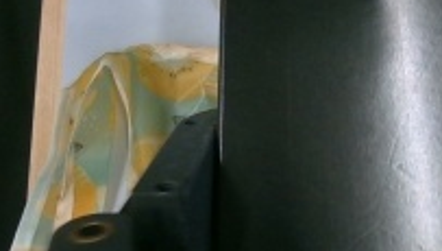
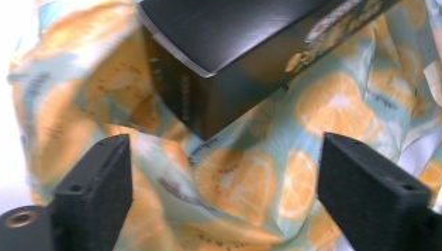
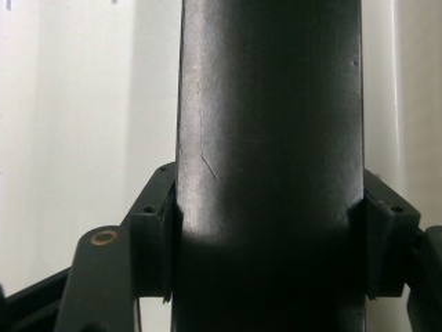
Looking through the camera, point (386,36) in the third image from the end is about 86 millimeters away.
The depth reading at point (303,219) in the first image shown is 80 millimeters.
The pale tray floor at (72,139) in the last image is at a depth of 142 millimeters.
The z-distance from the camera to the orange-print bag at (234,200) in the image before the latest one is 155 millimeters.
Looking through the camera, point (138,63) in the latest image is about 141 millimeters away.
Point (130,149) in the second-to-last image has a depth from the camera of 89 millimeters.
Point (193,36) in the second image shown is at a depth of 126 millimeters.
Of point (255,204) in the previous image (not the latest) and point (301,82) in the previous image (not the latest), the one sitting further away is point (301,82) in the previous image (not the latest).
